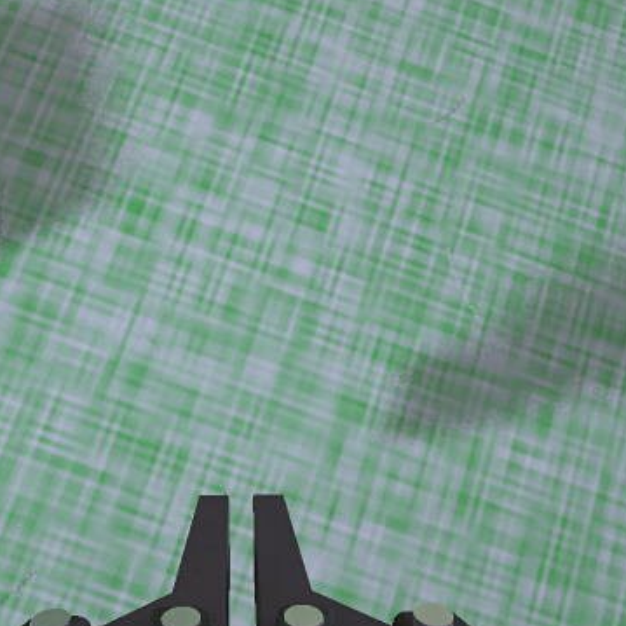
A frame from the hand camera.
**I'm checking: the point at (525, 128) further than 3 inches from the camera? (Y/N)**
Y.

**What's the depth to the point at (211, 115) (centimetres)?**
Around 16.6 centimetres.

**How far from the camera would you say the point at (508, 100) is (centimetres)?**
Approximately 18.1 centimetres.

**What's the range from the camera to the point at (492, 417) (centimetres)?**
Estimated at 16.9 centimetres.

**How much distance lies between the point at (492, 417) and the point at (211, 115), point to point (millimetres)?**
~97 millimetres

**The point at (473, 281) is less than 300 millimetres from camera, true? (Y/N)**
Y.

